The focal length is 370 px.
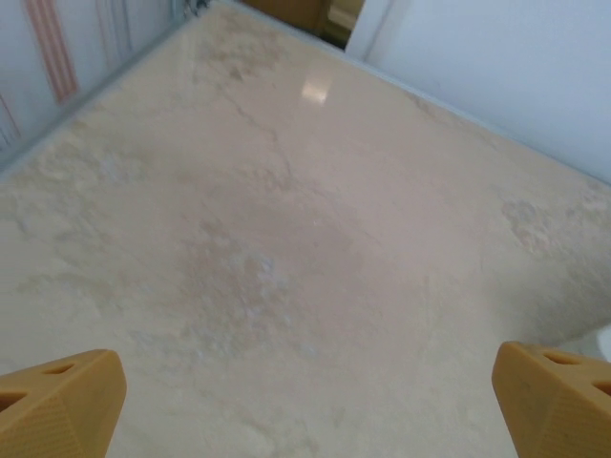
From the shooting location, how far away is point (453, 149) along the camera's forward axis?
1.590ft

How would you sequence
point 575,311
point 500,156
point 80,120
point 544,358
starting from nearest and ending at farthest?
1. point 544,358
2. point 80,120
3. point 575,311
4. point 500,156

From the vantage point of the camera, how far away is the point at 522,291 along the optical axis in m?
0.383

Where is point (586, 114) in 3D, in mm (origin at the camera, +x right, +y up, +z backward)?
(436, 172, -562)

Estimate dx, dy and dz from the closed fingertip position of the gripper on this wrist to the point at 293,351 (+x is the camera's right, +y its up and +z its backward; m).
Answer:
(-0.007, -0.062, -0.192)

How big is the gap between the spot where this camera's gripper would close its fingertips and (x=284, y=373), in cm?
19.7

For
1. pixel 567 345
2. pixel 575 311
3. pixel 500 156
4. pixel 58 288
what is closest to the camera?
pixel 58 288

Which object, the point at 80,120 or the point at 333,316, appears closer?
the point at 333,316

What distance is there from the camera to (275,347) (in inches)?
11.17

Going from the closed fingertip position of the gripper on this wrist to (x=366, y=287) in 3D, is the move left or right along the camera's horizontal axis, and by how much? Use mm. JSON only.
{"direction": "right", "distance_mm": 57}

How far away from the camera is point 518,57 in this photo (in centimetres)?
53.7

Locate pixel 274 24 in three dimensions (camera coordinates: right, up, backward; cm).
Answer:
(-3.9, 29.1, -53.1)

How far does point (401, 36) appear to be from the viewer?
1.883ft

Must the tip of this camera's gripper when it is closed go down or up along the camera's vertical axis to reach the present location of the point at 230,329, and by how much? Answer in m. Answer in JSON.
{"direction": "down", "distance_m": 0.044}

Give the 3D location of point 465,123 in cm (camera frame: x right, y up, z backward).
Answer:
(23.2, 14.6, -52.5)

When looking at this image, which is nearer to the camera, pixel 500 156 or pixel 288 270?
pixel 288 270

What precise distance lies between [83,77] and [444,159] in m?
0.442

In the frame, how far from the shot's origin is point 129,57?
0.457 m

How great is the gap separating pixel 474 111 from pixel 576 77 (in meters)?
0.139

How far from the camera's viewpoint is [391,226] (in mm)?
382

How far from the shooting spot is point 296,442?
25.3 cm

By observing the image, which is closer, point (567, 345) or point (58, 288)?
point (58, 288)

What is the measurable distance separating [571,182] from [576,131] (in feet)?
0.415

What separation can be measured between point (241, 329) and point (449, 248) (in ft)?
0.762

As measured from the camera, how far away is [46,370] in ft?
0.262

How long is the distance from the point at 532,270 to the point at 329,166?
0.249 meters

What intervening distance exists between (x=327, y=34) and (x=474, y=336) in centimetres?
51.3
